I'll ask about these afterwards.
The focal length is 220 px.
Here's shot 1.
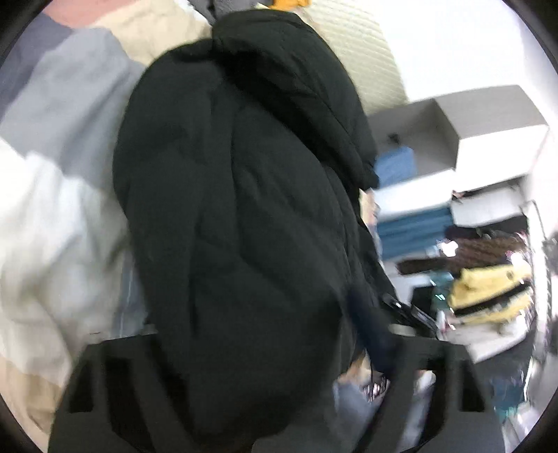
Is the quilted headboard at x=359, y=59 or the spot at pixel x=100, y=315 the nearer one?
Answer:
spot at pixel x=100, y=315
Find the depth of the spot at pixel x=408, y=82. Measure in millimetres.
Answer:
1051
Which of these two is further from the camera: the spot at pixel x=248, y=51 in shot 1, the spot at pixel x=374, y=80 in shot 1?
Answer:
spot at pixel x=374, y=80 in shot 1
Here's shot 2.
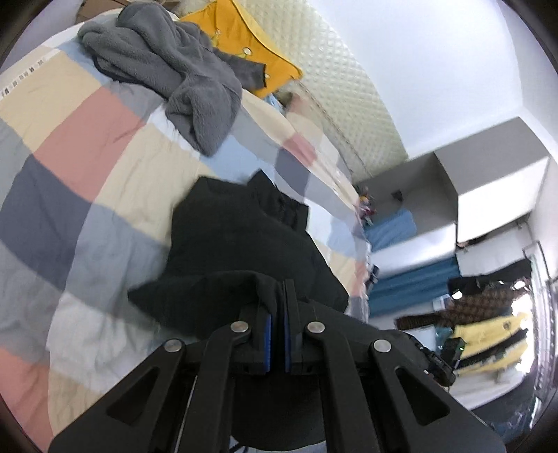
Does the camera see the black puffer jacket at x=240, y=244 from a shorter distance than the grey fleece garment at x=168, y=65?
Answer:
Yes
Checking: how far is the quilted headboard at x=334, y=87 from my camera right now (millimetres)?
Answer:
981
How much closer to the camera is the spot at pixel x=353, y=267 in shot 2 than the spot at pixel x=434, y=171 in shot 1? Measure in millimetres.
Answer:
329
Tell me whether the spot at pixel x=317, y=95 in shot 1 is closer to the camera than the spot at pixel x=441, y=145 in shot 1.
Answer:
Yes
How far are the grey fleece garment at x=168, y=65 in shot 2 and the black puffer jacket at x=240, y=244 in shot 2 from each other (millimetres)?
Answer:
516
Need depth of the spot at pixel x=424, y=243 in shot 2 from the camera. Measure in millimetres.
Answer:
1493
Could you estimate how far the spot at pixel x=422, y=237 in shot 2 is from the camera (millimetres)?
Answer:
1420
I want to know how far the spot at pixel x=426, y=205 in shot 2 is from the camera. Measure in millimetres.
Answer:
1460
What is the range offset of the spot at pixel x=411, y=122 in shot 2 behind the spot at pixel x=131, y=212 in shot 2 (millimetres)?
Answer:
834
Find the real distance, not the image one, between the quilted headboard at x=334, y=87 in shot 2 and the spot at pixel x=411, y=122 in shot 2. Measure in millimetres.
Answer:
634
